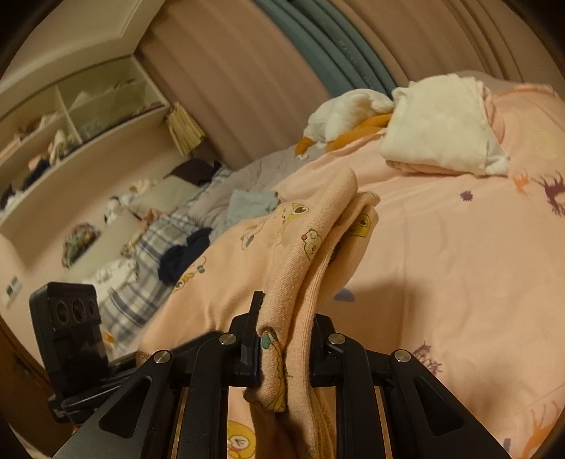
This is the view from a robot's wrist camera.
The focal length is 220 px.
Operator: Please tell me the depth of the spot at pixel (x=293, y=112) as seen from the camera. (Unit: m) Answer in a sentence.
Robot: The spot at pixel (x=293, y=112) sits 1.19 meters from the camera.
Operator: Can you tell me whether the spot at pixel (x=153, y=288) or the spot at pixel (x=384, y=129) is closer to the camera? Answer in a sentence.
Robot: Of the spot at pixel (x=153, y=288) and the spot at pixel (x=384, y=129), nearest the camera position is the spot at pixel (x=384, y=129).
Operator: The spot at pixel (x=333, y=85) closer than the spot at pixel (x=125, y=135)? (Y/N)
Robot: Y
